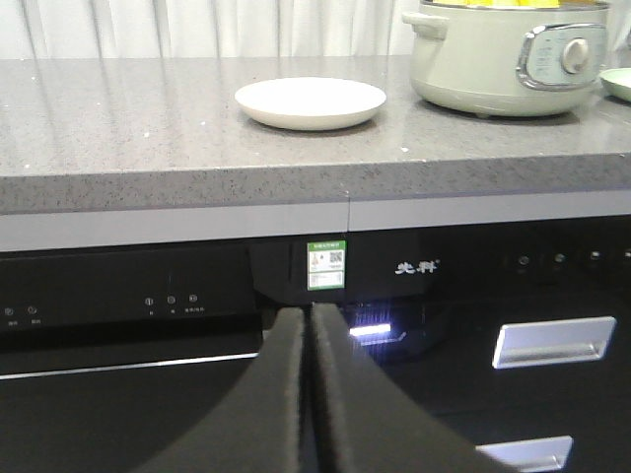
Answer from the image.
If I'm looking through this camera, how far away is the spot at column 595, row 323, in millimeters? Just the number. 653
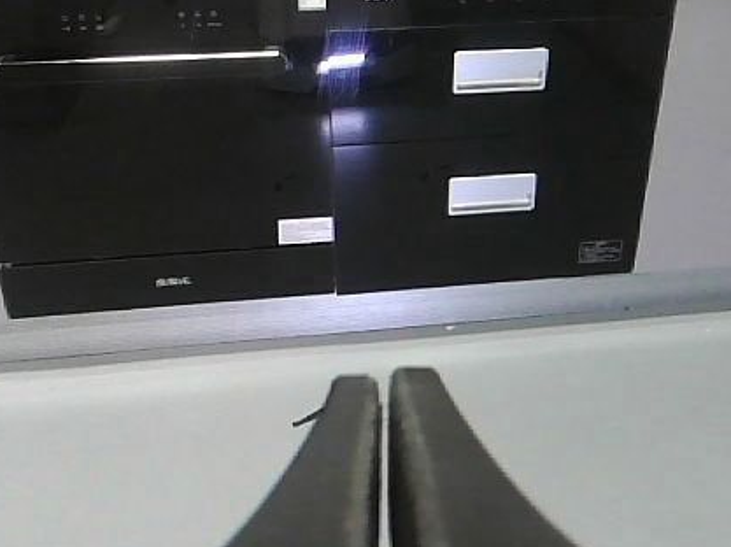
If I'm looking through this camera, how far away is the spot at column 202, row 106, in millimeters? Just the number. 1351
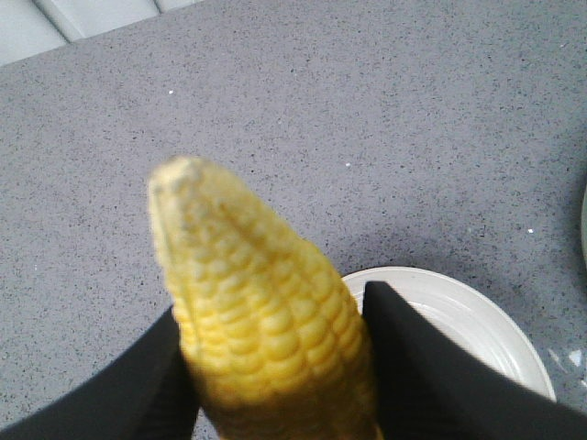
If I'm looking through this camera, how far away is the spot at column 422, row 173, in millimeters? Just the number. 411
